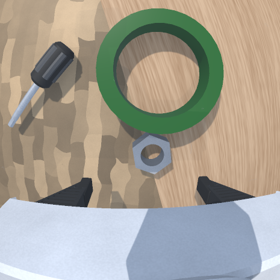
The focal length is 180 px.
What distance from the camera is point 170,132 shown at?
0.143 metres

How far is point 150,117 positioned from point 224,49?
102mm

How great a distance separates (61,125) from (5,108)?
2.87 inches

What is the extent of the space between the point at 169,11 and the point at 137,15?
27 mm

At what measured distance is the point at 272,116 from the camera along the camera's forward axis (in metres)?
0.166

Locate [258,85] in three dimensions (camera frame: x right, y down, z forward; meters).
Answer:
(0.126, -0.057, 0.156)

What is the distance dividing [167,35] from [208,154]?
12.1 cm

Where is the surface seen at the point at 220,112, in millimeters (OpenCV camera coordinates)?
(79, -27, 164)

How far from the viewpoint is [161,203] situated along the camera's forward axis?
0.634 feet

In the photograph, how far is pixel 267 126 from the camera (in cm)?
16.9

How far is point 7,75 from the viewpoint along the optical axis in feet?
0.486

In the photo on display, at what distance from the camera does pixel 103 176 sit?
0.597 ft

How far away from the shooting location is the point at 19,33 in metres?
0.136

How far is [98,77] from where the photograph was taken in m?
0.129
